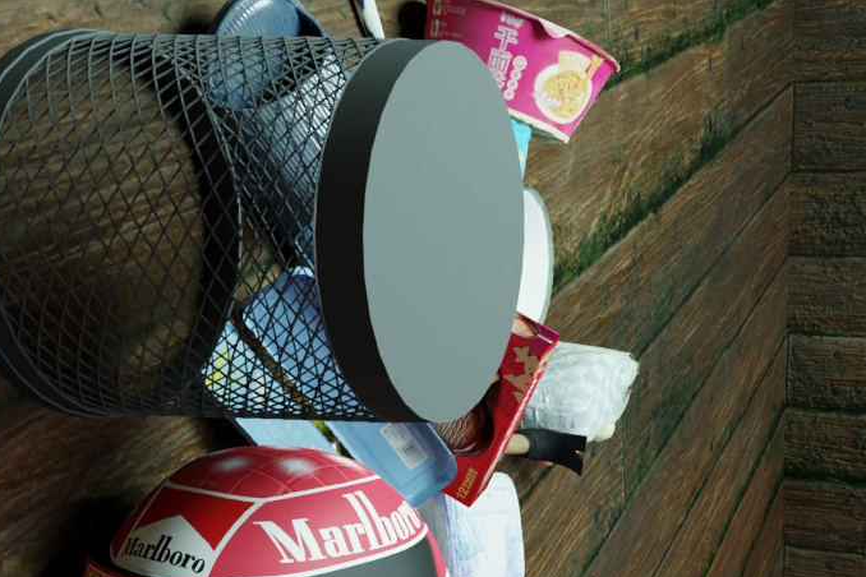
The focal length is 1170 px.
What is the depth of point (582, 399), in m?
1.232
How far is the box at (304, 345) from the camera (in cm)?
83.1
